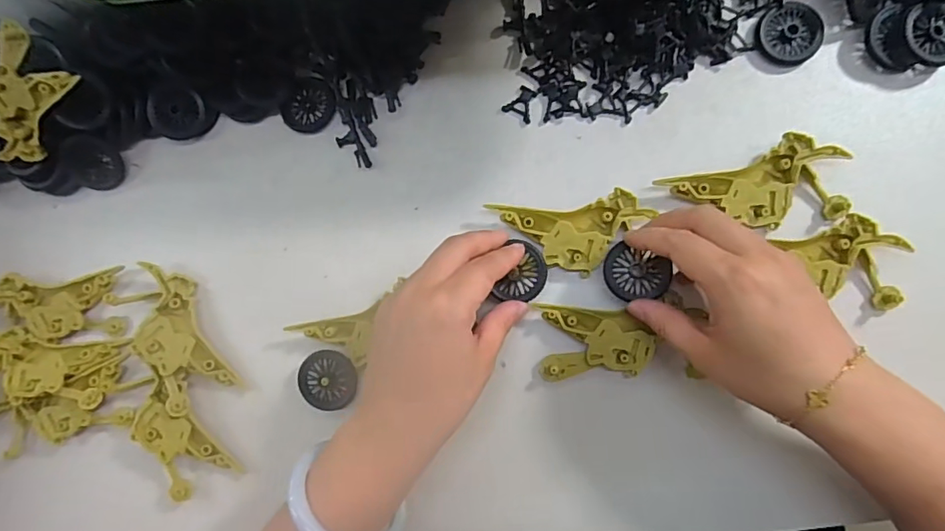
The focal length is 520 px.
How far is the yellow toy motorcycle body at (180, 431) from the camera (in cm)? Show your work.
Opposite edges: (168, 378), (241, 472)
Actual span ≈ 7.7 cm
Span in the image = √((241 − 168)² + (472 − 378)²) = 119 px
Distance = focal length × actual span / span in the image = 520 × 7.7 / 119 = 33.6 cm
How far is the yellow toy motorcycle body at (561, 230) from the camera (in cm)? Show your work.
Opposite edges: (484, 206), (658, 212)
Actual span ≈ 10.6 cm
Span in the image = √((658 − 484)² + (212 − 206)²) = 174 px
Distance = focal length × actual span / span in the image = 520 × 10.6 / 174 = 31.7 cm
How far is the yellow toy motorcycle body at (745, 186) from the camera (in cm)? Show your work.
Opposite edges: (671, 194), (852, 154)
Actual span ≈ 11.0 cm
Span in the image = √((852 − 671)² + (194 − 154)²) = 185 px
Distance = focal length × actual span / span in the image = 520 × 11.0 / 185 = 30.9 cm
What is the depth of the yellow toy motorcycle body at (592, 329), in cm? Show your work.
Opposite edges: (538, 363), (653, 354)
Actual span ≈ 6.9 cm
Span in the image = √((653 − 538)² + (363 − 354)²) = 115 px
Distance = focal length × actual span / span in the image = 520 × 6.9 / 115 = 31.2 cm
